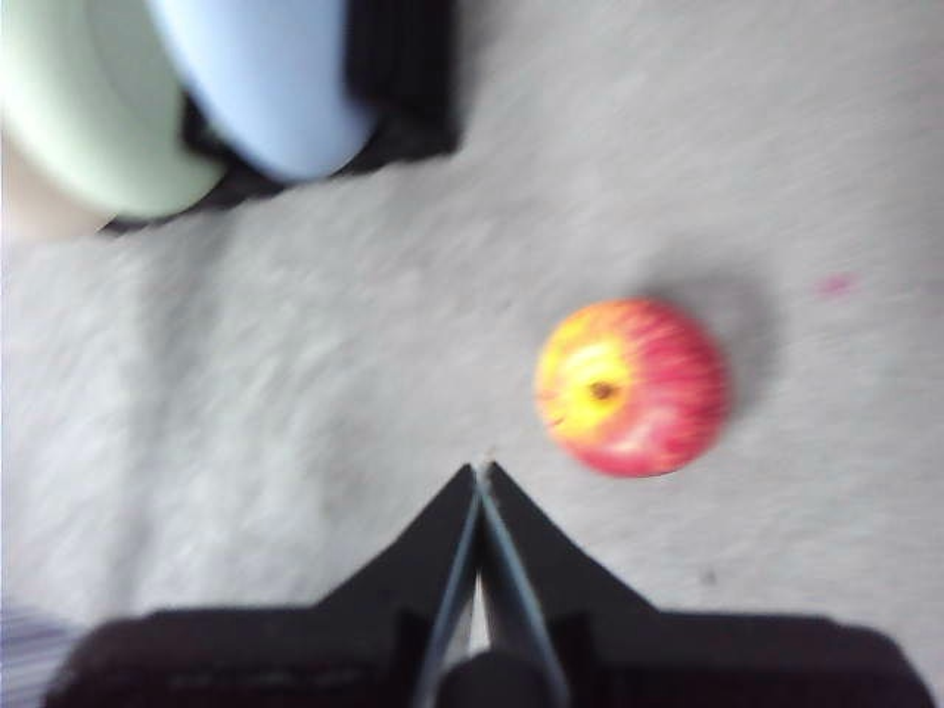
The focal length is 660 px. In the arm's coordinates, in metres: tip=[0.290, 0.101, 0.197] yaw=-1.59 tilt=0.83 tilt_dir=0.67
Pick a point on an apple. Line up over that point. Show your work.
Apple: pixel (633, 387)
Spot straight below the gripper: (730, 501)
Error right in the image ≈ -0.015 m
Error up in the image ≈ 0.040 m
Image right, in the arm's axes = (cos(yaw), sin(yaw)) = (cos(-1.59), sin(-1.59)) = (-0.019, -1.000)
Image up, in the arm's axes = (-sin(yaw), cos(yaw)) = (1.000, -0.019)
Move = error right × image right + error up × image up = -0.015 × (-0.019, -1.000) + 0.040 × (1.000, -0.019) = (0.040, 0.014) m
Goal = tip + move = (0.290, 0.101) + (0.040, 0.014) = (0.330, 0.115) m
Distance to move = √(0.040² + 0.014²) = 0.042 m
Lined up to begin with (within 0.02 m)? 0.042 ≥ 0.02, so no
